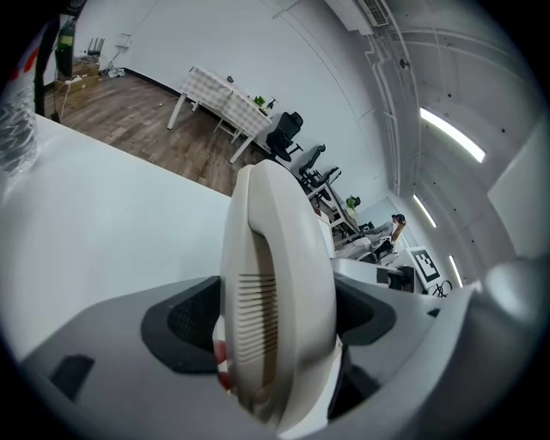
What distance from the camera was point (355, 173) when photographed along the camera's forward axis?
3.555 m

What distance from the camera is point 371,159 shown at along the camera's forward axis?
125.99 inches

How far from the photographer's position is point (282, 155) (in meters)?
2.186

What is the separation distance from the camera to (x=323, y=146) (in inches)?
106.19

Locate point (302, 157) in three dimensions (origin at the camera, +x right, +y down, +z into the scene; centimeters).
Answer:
(66.0, -146.3, 296.8)

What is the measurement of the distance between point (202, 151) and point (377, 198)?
6327 mm

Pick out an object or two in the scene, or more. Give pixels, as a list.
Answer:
- handset [277, 283]

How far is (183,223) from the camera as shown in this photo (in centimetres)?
14.6

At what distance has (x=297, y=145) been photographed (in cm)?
233.5

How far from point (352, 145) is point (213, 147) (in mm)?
3258

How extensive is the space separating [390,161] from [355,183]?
151.1cm

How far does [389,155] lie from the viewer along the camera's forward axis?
3106 mm

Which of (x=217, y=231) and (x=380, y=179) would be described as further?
(x=380, y=179)

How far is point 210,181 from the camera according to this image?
1214mm

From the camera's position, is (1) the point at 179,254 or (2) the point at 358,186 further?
(2) the point at 358,186

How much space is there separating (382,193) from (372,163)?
210.1cm

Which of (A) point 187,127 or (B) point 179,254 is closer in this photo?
(B) point 179,254

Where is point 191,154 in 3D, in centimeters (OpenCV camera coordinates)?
(-90.5, -68.6, 118.0)
